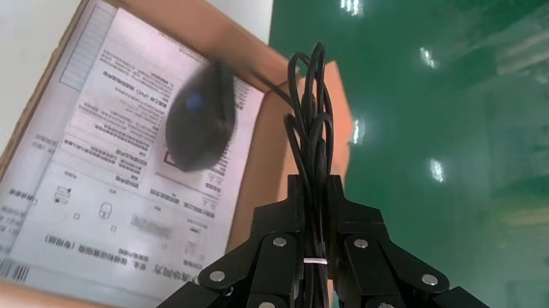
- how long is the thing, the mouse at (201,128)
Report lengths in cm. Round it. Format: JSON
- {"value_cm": 8}
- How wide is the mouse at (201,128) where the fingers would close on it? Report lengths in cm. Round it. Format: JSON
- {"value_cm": 5}
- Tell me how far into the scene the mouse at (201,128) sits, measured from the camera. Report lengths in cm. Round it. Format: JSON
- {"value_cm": 32}
